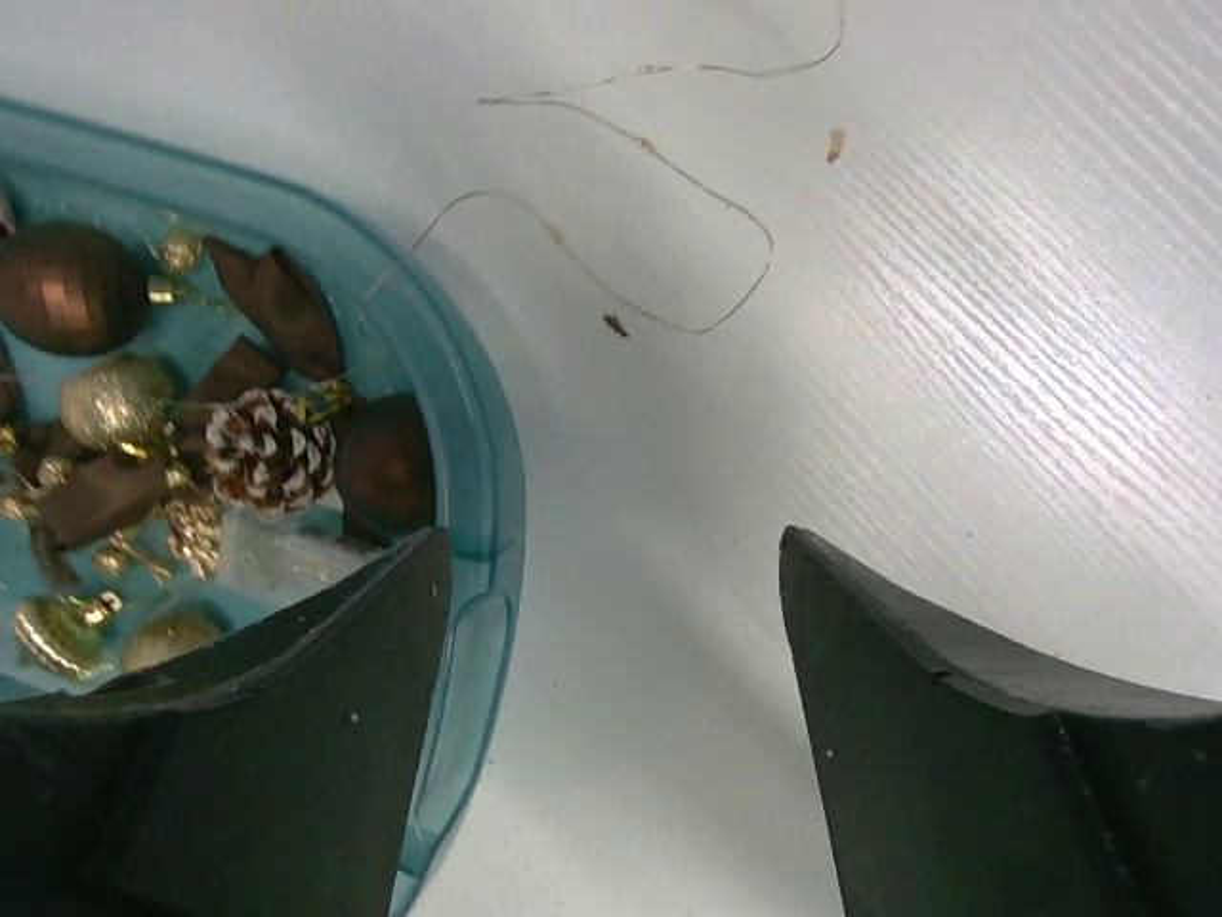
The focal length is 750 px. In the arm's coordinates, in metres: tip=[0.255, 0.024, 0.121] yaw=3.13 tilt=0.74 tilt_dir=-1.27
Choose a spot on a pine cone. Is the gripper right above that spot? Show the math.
Pine cone: at (270, 459)
Where the gripper would land: (698, 445)
Gap right in the picture ≈ -0.140 m
Gap up in the picture ≈ -0.003 m
Picture right, in the arm's axes = (cos(yaw), sin(yaw)) = (cos(3.13), sin(3.13)) = (-1.000, 0.012)
Picture up, in the arm's axes = (-sin(yaw), cos(yaw)) = (-0.012, -1.000)
Move = gap right × picture right + gap up × picture up = -0.140 × (-1.000, 0.012) + (-0.003) × (-0.012, -1.000) = (0.140, 0.001) m
Target = tip + move = (0.255, 0.024) + (0.140, 0.001) = (0.395, 0.025) m
Length of the move = √(0.140² + 0.001²) = 0.140 m
Lined up (within 0.02 m)? 0.140 ≥ 0.02, so no
